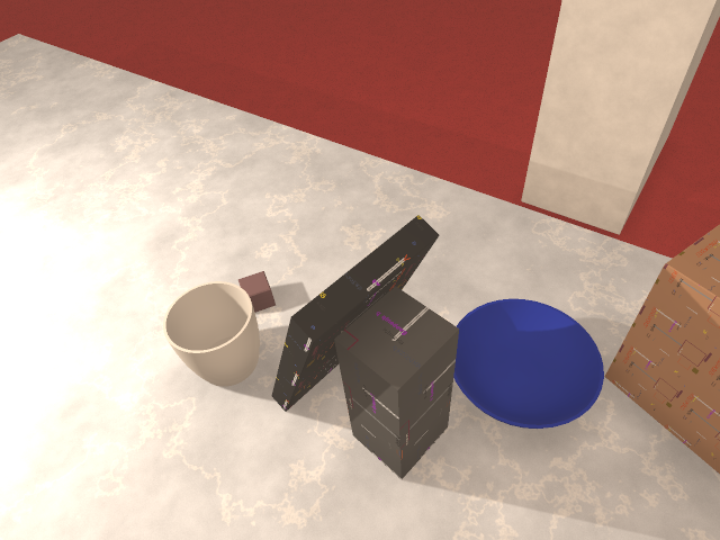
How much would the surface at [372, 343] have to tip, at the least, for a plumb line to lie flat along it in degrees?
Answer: 90
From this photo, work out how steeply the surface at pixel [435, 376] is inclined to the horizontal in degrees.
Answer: 90
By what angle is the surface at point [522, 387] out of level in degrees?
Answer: 0
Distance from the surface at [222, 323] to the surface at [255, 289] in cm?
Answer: 5.2
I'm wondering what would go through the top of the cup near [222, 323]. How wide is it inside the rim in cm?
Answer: 8.0
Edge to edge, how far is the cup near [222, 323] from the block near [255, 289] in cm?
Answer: 2.3
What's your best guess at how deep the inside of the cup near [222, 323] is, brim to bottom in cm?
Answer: 7.8
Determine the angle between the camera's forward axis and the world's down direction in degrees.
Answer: 42
